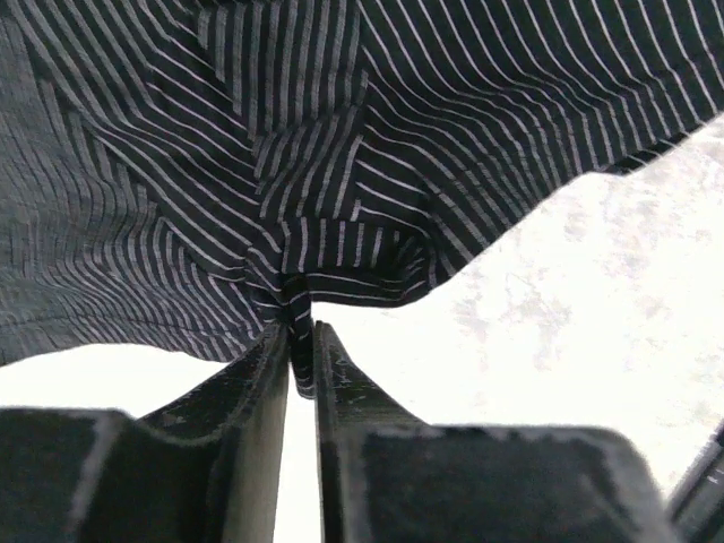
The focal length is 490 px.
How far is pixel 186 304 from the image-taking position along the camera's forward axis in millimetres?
188

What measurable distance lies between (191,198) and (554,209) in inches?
4.97

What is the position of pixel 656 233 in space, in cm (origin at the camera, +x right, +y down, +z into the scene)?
(10.3, -1.3, 18.0)

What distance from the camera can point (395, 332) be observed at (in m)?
0.20

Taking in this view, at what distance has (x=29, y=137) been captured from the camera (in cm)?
15.9

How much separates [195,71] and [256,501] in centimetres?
12.4

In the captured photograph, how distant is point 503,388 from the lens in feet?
0.71

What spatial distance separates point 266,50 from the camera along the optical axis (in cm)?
14.3

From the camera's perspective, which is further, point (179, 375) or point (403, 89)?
point (179, 375)

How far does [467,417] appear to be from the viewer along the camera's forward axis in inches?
8.75

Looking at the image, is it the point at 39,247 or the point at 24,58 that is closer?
the point at 24,58

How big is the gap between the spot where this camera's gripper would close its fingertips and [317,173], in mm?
51

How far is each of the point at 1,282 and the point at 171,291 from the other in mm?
74

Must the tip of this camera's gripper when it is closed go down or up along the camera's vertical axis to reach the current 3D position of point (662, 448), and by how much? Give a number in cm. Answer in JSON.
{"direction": "down", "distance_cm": 6.2}

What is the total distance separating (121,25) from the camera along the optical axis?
140 mm

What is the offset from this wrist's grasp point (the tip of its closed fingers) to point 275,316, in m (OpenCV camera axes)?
(-0.014, -0.002, 0.032)

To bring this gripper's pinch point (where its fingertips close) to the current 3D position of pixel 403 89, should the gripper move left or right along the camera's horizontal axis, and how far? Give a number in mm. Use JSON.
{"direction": "right", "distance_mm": 31}

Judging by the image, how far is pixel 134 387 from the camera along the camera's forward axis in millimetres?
222

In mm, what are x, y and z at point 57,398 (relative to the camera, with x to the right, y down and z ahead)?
(-150, 63, 227)

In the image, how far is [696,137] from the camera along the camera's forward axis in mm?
163

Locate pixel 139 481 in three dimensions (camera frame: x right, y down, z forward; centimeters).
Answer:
(-1.9, 1.8, 4.0)

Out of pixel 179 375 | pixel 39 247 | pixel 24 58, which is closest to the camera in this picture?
pixel 24 58

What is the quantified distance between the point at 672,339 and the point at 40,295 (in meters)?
0.26

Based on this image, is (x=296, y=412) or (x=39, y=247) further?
(x=296, y=412)

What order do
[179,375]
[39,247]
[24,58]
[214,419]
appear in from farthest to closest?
[179,375] > [39,247] > [24,58] > [214,419]

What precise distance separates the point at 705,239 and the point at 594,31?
87mm
